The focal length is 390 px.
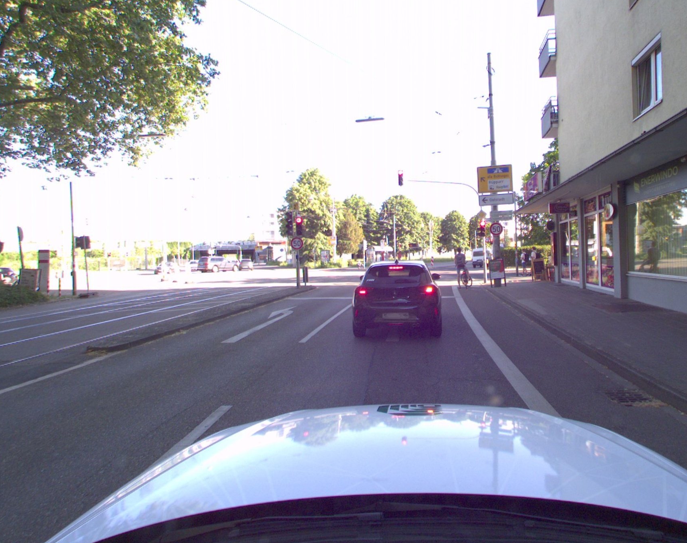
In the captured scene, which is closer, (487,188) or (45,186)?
(487,188)

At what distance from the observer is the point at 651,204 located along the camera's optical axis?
29.5 feet

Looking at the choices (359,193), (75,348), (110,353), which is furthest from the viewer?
(359,193)

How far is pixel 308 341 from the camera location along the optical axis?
7.27 meters

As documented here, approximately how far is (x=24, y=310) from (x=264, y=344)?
42.8 feet

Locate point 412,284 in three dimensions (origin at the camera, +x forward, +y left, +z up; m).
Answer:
(6.98, -1.30, -0.24)

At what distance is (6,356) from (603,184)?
13.4 meters

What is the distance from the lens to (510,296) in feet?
39.2

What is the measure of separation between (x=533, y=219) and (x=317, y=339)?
36.6 meters

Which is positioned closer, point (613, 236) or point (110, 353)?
point (110, 353)

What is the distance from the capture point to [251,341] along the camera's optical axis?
7421 mm

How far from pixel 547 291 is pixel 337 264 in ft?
148

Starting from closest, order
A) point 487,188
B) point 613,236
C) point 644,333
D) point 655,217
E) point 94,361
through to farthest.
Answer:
point 644,333 < point 94,361 < point 655,217 < point 613,236 < point 487,188

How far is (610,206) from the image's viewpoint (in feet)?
31.5

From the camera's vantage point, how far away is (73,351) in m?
7.32

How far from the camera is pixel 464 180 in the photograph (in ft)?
55.0

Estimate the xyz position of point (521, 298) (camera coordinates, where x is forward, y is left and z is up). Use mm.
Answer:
(11384, -5563, -824)

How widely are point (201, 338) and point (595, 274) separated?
11.4 metres

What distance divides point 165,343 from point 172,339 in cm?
50

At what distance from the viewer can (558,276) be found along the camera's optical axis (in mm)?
15353

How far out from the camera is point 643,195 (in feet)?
27.5

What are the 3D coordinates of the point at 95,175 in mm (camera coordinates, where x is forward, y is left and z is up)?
(23766, 13327, 5297)
